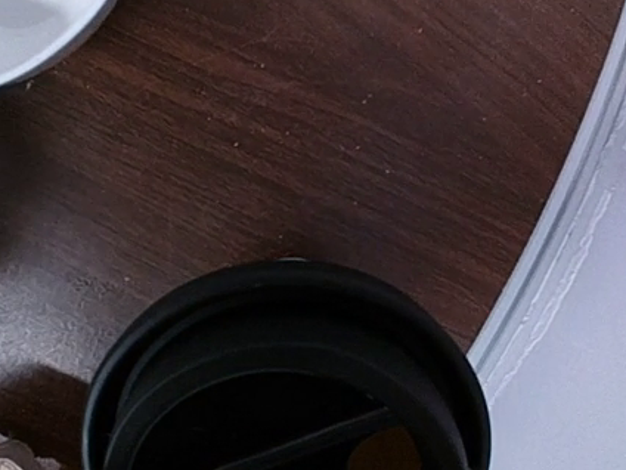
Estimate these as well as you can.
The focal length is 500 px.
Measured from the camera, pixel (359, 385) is 7.9 cm away.
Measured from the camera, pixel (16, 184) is 19.1 cm away.
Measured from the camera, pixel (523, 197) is 24.4 cm away.
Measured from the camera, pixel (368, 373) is 7.9 cm away.
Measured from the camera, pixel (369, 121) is 21.9 cm away.
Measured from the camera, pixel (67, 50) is 13.9 cm away.
